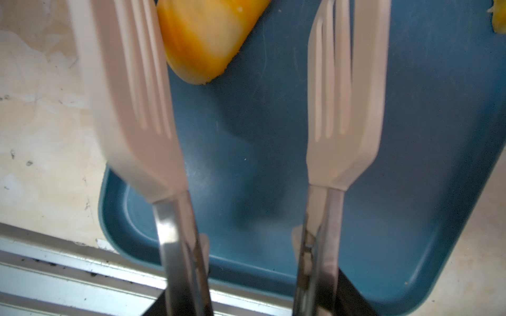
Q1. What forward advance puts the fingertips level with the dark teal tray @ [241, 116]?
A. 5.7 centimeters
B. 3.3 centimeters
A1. A

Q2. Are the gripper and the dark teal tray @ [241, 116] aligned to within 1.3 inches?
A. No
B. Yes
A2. A

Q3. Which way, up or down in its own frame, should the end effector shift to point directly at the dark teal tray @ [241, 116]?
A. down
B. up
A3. B

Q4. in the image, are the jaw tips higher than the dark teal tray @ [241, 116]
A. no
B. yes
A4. A

